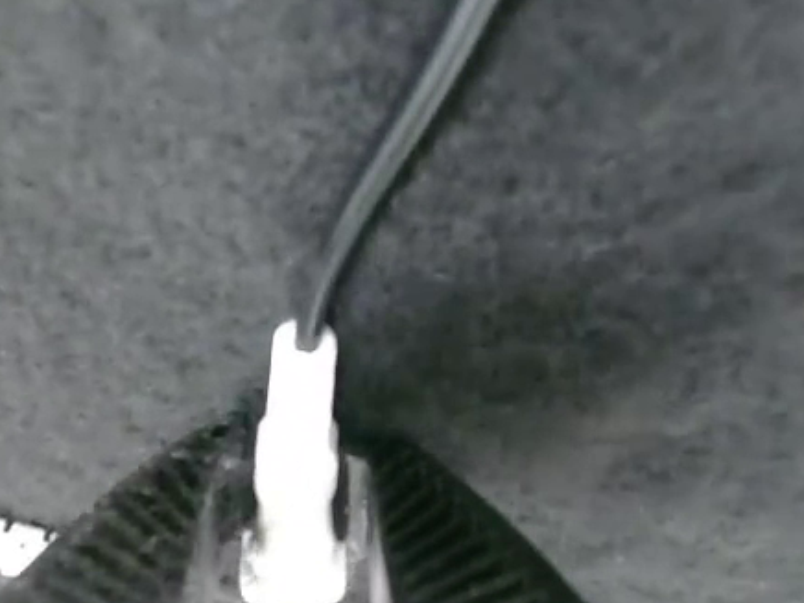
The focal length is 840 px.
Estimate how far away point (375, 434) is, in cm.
12.3
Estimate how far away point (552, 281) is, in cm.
9.5
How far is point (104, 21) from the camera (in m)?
0.081
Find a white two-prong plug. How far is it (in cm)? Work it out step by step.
Pixel: (301, 386)
Edges: (253, 477), (338, 477)
Apparent size = 338 - 253 = 85 px
True size ≈ 1.2 cm
Depth = focal length · true size / apparent size = 840 · 1.2 / 85 = 11.9 cm
